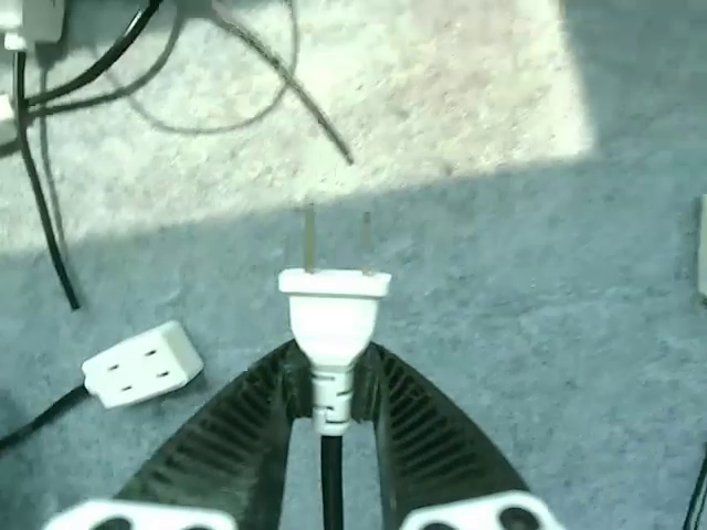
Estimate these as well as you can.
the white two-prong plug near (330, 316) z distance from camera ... 0.122 metres
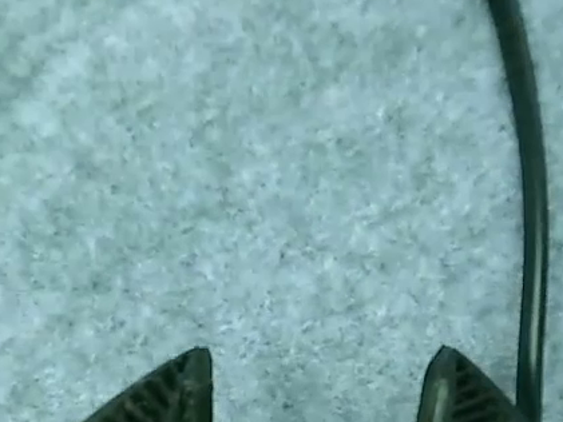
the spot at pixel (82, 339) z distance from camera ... 0.143 metres
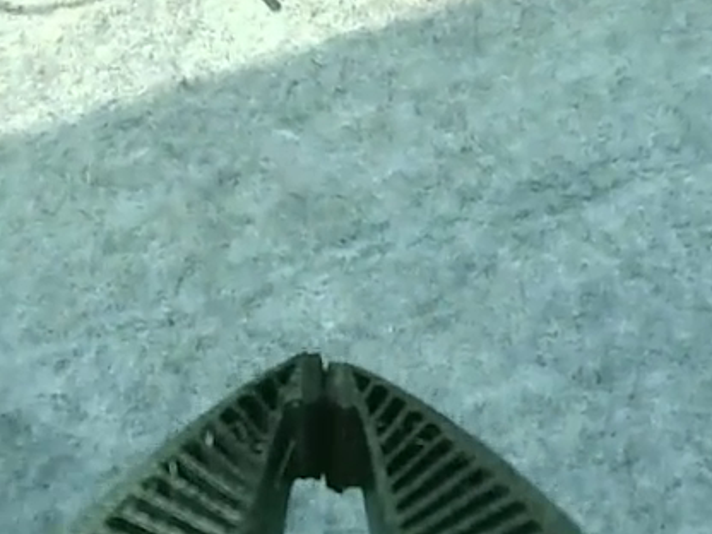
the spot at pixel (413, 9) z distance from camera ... 0.218 metres
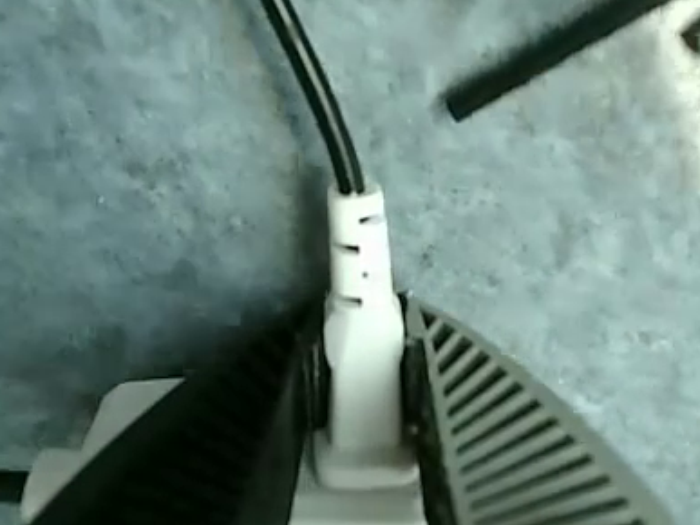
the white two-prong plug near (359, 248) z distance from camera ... 0.116 metres
